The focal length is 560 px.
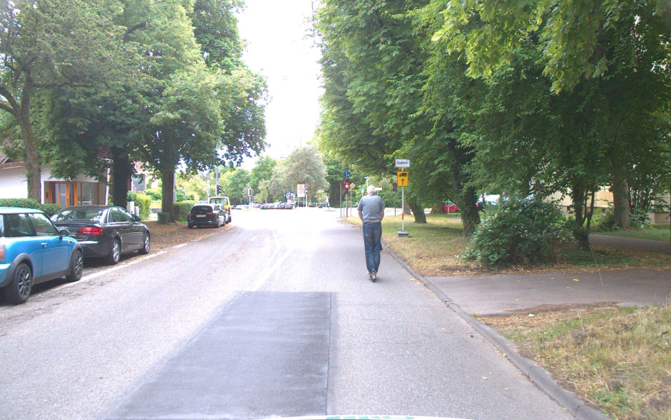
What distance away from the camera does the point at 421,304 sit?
29.2 ft

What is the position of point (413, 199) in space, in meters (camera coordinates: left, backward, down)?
(-3.66, -28.32, -0.33)

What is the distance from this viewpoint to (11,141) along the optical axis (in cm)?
2342

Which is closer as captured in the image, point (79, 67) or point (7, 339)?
point (7, 339)

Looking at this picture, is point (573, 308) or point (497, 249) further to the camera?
point (497, 249)

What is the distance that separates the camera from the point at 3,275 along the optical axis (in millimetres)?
8185

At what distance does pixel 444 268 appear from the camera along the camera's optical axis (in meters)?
12.9

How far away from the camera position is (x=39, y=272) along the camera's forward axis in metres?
9.21

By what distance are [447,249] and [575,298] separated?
700 cm

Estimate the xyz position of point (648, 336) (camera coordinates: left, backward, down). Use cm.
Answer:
(-306, -561, 123)

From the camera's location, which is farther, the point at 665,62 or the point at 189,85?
the point at 189,85

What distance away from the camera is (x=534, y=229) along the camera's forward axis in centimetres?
1242

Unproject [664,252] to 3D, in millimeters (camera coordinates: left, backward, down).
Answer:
(-8286, -14450, 1117)

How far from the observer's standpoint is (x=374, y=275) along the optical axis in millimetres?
11373

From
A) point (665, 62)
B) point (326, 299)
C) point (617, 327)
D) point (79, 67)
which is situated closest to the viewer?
point (617, 327)

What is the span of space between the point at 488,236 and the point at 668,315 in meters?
5.80

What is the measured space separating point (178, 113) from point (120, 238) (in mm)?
8231

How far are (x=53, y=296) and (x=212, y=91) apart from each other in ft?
49.9

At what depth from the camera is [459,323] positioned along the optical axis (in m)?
7.49

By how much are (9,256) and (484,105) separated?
962 cm

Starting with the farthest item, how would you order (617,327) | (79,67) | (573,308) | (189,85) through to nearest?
(189,85)
(79,67)
(573,308)
(617,327)

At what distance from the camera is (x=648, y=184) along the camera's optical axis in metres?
24.6

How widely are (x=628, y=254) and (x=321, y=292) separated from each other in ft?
28.3
